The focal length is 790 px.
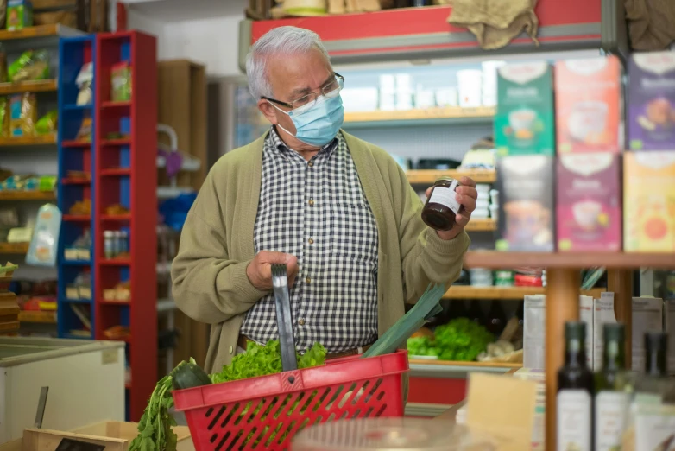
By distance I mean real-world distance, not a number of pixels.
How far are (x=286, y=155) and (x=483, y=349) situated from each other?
9.53 ft

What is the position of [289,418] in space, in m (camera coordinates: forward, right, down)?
(1.49, -0.09, 0.37)

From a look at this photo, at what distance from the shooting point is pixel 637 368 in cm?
213

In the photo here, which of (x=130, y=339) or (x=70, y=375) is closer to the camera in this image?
(x=70, y=375)

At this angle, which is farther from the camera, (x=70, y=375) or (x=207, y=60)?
(x=207, y=60)

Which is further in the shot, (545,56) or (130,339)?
(130,339)

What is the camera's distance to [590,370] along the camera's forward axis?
1.24 meters

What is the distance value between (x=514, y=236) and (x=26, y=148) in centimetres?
599

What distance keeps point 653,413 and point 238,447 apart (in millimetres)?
735

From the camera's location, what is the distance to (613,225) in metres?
1.18

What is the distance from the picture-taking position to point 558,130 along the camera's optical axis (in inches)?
48.2

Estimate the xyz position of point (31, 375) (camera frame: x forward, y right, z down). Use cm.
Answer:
(270, -105, 51)

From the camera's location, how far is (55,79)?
20.4 feet

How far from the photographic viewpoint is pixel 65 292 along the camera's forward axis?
5930mm

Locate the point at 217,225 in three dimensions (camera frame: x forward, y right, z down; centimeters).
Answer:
(248, -38, 0)

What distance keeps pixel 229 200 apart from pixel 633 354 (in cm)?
127

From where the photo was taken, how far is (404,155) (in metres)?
5.61

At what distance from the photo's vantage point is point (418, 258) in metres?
2.40

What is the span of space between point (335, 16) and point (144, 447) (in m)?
3.57

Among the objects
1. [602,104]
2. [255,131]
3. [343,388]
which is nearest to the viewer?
[602,104]

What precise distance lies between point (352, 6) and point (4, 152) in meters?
3.47

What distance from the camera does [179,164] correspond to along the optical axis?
6.21m

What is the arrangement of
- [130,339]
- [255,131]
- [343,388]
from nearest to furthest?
[343,388] → [130,339] → [255,131]
